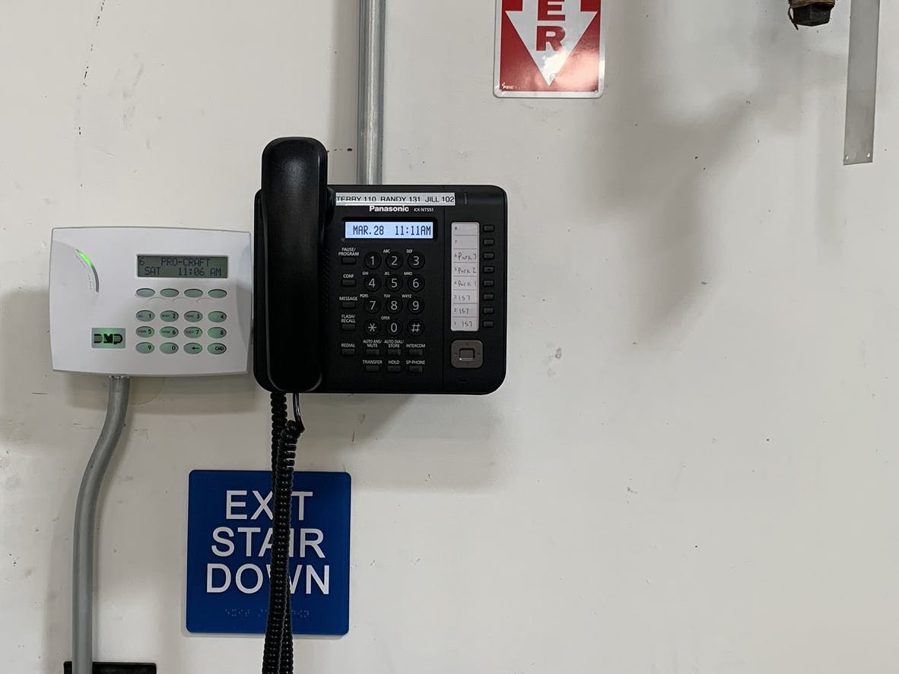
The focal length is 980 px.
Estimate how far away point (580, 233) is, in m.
0.904
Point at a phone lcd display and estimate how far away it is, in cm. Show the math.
Position in the image: (389, 230)
Opposite edges: (345, 230), (433, 230)
Size in pixels = 433 - 345 = 88 px
Actual size ≈ 7.4 cm
Depth = focal length · actual size / size in pixels = 980 · 7.4 / 88 = 82.4 cm
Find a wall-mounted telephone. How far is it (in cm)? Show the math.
Position in the image: (376, 282)
Opposite edges: (255, 234), (505, 334)
Size in pixels = √((505 - 255)² + (334 - 234)²) = 269 px
Actual size ≈ 22.4 cm
Depth = focal length · actual size / size in pixels = 980 · 22.4 / 269 = 81.6 cm
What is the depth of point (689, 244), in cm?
90.3
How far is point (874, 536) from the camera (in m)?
0.901
